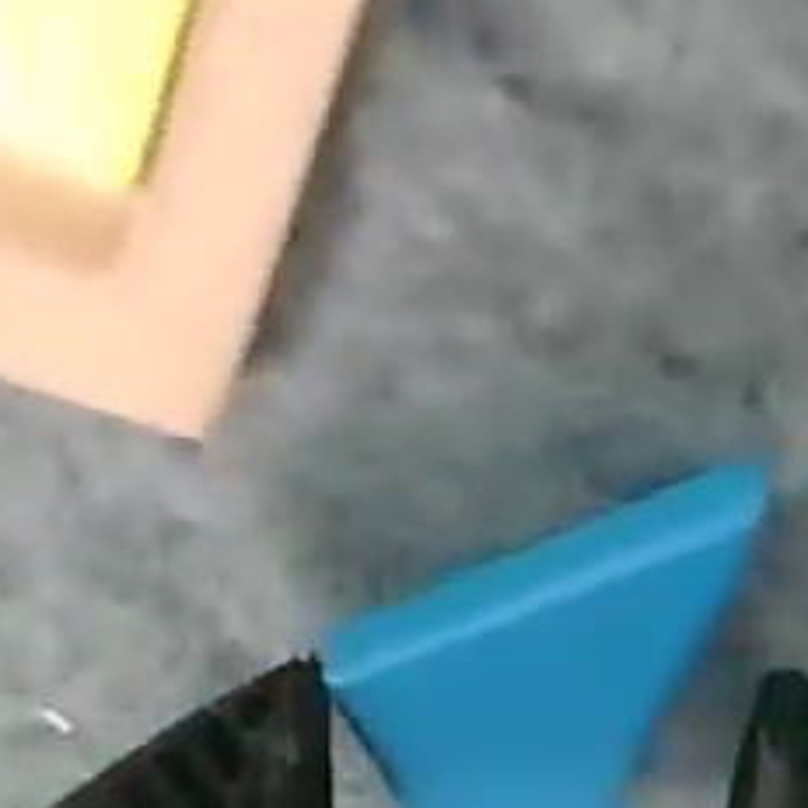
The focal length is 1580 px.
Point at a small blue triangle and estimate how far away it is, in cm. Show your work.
Position in the image: (543, 673)
Edge pixels: (404, 602), (653, 729)
Size in the image = sqrt((653 - 404)^2 + (729 - 602)^2) = 280 px
True size: about 2.1 cm
Distance = focal length * true size / size in the image = 1580 * 2.1 / 280 = 11.8 cm
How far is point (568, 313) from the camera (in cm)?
11.1
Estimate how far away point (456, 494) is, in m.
0.117
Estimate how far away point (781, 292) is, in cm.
11.0
